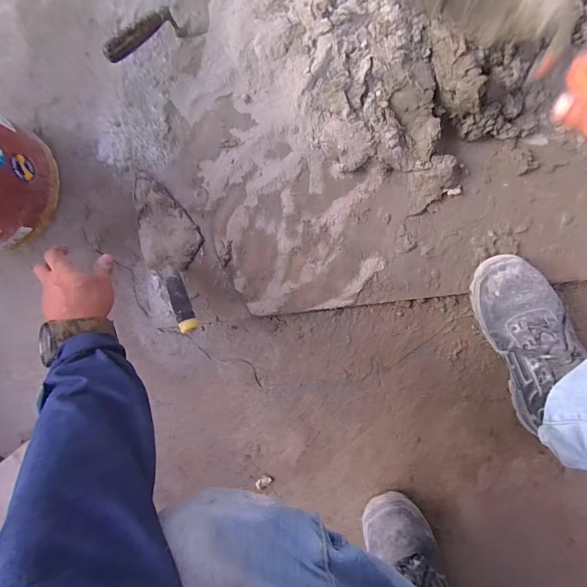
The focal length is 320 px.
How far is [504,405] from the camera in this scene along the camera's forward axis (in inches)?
20.43

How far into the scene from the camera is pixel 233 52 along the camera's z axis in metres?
0.561

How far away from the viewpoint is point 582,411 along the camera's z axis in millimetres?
340

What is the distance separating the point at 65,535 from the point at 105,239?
22.24 inches

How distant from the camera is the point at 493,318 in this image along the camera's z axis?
1.558 ft

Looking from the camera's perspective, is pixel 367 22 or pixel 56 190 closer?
pixel 367 22

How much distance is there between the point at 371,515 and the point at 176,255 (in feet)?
1.772

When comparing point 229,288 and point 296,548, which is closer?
point 296,548

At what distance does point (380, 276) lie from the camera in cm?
53.6

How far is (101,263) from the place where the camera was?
0.440 m

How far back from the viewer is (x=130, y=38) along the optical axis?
0.514 m

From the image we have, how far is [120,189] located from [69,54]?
31.9 cm

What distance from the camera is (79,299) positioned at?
0.381 metres

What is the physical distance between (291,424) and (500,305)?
378mm

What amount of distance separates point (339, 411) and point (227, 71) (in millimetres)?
625

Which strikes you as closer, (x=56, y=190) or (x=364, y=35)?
(x=364, y=35)

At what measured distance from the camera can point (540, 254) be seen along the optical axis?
19.82 inches

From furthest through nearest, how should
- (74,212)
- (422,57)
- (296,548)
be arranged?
(74,212) → (422,57) → (296,548)

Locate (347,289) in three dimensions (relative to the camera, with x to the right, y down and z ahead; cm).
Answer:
(9.1, -0.7, 54.3)

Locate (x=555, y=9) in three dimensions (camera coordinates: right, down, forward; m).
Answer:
(0.235, -0.255, 0.289)

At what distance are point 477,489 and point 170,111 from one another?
844mm

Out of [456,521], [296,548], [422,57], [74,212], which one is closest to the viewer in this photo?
[296,548]

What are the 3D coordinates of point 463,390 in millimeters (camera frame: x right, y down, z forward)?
(278, 159, 527)
